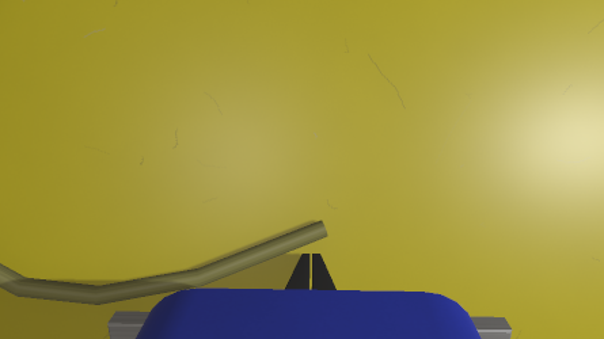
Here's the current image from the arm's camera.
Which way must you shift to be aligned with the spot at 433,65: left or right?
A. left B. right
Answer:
B. right
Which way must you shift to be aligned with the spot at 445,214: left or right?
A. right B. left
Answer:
A. right
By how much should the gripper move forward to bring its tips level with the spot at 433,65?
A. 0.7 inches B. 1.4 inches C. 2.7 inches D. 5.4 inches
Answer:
B. 1.4 inches
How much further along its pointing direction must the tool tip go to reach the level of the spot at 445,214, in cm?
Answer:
1.7 centimetres
